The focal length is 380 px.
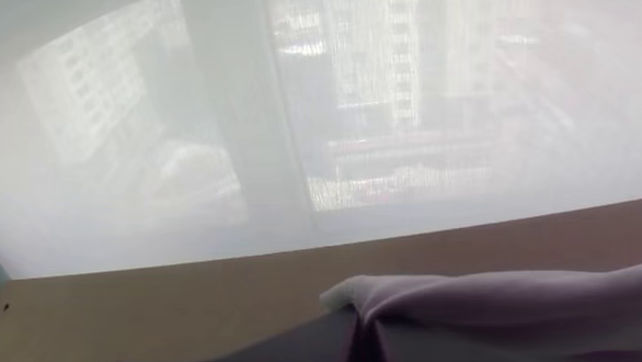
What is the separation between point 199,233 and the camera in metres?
0.46

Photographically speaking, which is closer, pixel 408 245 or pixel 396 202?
pixel 408 245

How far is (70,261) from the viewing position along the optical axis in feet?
1.59

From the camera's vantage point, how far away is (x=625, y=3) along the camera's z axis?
0.28 metres

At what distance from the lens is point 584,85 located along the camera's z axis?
33.7cm

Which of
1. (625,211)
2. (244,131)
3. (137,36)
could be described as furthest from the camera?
(244,131)

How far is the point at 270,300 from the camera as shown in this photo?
0.575 ft

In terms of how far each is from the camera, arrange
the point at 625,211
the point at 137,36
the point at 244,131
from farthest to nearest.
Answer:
the point at 244,131
the point at 137,36
the point at 625,211

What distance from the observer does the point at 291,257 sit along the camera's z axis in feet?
0.64

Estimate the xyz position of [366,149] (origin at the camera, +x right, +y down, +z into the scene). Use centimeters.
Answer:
(4.8, -3.3, 39.8)

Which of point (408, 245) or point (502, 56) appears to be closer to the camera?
point (408, 245)

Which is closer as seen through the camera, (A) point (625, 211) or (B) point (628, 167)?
(A) point (625, 211)

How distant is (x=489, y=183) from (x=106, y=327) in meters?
0.41

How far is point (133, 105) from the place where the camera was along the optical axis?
0.36 meters

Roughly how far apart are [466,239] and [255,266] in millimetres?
111

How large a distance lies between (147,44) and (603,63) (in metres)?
0.48

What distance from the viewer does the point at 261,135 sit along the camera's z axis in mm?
388

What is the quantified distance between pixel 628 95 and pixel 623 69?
3.8 centimetres

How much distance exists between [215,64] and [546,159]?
0.38 meters

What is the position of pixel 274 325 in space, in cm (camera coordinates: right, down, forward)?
(-2.2, 6.5, 16.3)

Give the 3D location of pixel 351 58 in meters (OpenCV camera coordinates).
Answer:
(0.026, -0.115, 0.342)

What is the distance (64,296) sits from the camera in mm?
199

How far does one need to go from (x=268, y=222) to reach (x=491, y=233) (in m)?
0.31
